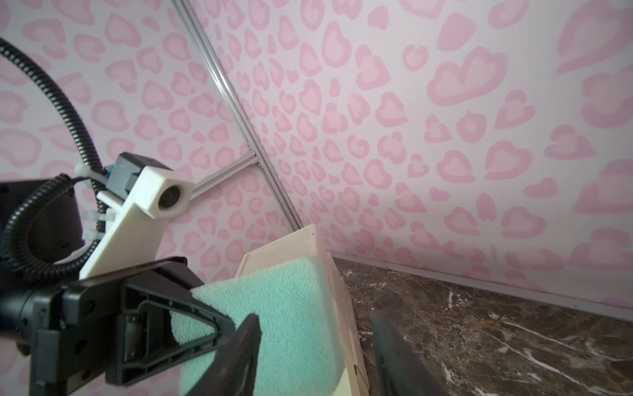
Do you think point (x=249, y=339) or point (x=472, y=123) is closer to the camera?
Point (x=249, y=339).
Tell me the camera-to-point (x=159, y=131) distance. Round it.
24 inches.
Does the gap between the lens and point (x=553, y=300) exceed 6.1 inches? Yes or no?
Yes.
